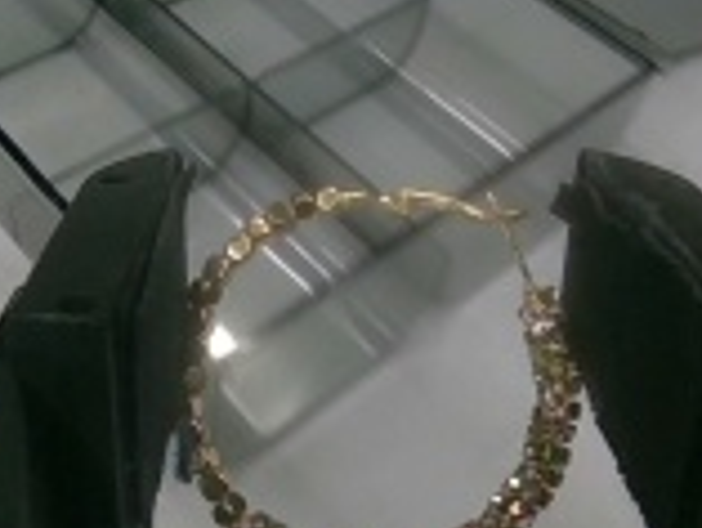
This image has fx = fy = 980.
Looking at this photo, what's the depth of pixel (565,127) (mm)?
191
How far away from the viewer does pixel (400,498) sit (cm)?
18.8
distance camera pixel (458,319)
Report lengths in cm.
21.4
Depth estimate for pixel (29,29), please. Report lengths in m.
0.240
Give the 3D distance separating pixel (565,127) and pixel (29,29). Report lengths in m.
0.137
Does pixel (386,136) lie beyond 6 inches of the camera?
Yes
